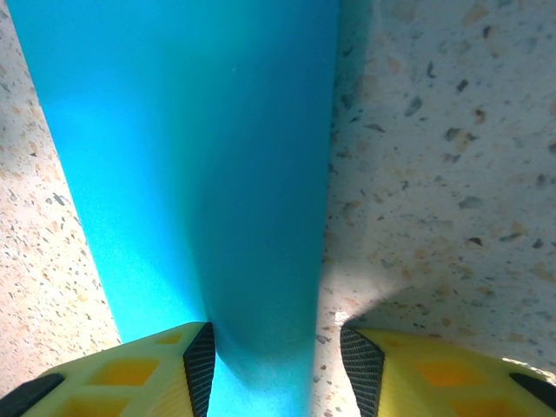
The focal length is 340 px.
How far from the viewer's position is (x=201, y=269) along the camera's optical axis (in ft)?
0.320

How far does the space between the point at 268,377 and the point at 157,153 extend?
76 mm

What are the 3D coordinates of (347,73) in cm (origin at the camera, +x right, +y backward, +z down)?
(1.2, -6.0, -2.5)

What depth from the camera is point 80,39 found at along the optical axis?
0.079 meters

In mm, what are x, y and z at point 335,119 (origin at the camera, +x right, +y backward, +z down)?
(11, -65, -18)

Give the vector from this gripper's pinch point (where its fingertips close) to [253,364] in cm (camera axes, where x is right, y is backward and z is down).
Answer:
(-1.0, -1.5, 1.4)

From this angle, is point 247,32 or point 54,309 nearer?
point 247,32

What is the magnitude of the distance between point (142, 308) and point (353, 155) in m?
0.097

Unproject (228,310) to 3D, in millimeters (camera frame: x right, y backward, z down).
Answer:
(-15, -100, 29)

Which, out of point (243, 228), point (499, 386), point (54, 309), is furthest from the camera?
point (54, 309)

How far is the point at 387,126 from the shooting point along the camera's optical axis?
6.1cm

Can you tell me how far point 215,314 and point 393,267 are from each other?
0.056 metres

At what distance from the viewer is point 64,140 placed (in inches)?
3.88

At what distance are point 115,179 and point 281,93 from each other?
0.058 metres

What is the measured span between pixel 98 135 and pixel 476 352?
0.354 feet

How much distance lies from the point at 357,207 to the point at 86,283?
0.116 meters

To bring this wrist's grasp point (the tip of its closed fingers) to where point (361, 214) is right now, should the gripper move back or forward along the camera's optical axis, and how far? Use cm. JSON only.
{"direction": "back", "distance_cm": 2.1}

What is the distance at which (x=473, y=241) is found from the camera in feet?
0.213

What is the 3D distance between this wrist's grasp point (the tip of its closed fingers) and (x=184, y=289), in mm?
35

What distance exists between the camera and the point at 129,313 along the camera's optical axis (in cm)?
12.9

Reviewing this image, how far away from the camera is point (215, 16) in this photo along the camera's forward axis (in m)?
0.063

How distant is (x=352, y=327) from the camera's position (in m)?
0.088

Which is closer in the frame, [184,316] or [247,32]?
[247,32]

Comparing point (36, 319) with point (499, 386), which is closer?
point (499, 386)

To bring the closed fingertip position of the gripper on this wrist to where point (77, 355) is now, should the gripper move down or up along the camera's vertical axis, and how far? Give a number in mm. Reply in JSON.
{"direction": "down", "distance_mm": 40}

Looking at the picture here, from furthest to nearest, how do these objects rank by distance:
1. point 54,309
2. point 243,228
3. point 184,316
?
point 54,309, point 184,316, point 243,228

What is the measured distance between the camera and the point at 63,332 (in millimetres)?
167
